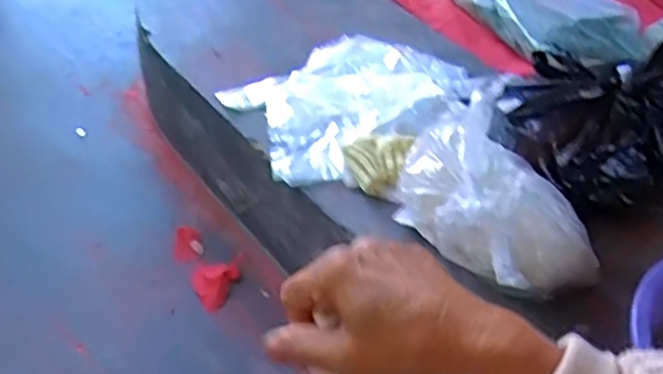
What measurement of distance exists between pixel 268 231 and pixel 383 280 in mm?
630

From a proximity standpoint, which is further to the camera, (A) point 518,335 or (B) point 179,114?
(B) point 179,114

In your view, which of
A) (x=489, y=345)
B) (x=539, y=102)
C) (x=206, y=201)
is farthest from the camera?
(x=206, y=201)

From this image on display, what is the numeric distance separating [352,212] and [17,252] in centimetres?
47.2

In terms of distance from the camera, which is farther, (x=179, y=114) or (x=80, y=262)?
(x=179, y=114)

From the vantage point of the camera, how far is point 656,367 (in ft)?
0.96

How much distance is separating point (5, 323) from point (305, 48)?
22.53 inches

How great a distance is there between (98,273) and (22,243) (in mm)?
124

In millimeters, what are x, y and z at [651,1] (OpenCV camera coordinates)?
(612, -354, 1286)

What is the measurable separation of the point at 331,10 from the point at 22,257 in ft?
2.03

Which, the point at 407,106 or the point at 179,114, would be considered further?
the point at 179,114

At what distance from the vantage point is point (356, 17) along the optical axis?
3.682 ft

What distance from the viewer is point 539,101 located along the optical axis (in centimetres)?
80.6

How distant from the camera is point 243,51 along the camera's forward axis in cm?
102.6

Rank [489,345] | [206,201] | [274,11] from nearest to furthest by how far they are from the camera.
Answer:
[489,345], [206,201], [274,11]

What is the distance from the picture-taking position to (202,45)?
3.339 feet

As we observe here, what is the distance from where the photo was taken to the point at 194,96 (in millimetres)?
957

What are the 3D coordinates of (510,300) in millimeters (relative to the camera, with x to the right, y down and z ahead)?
(192, 121, 720)

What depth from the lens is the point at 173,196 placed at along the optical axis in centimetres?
101.1

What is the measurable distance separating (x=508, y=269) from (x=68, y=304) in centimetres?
55.2

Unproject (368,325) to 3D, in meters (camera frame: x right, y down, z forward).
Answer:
(0.017, 0.064, 0.313)

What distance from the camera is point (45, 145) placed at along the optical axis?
3.557 ft

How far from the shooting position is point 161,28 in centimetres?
103.0
